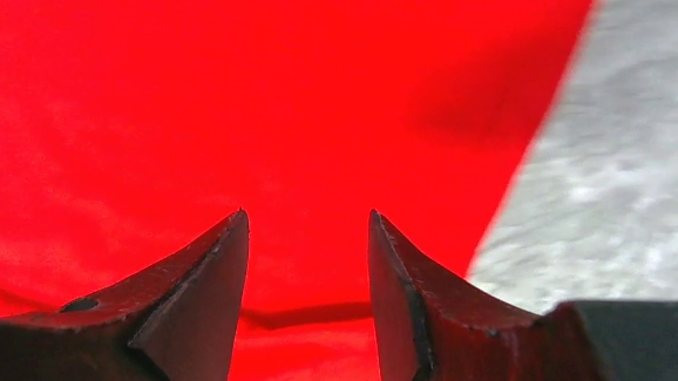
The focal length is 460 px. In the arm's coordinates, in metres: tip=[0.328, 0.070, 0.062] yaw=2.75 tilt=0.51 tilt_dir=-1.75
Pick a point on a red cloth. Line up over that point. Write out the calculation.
Red cloth: at (165, 59)
Going straight down, the gripper lands at: (325, 167)
Gap right in the image ≈ -0.064 m
Gap up in the image ≈ 0.045 m
Image right, in the arm's axes = (cos(yaw), sin(yaw)) = (cos(2.75), sin(2.75)) = (-0.924, 0.382)
Image up, in the arm's axes = (-sin(yaw), cos(yaw)) = (-0.382, -0.924)
Move = gap right × image right + gap up × image up = -0.064 × (-0.924, 0.382) + 0.045 × (-0.382, -0.924) = (0.042, -0.066) m
New position = tip + move = (0.328, 0.070) + (0.042, -0.066) = (0.370, 0.004) m
Length of the move = √(0.042² + (-0.066)²) = 0.078 m
Lined up to begin with (within 0.02 m)? 0.078 ≥ 0.02, so no
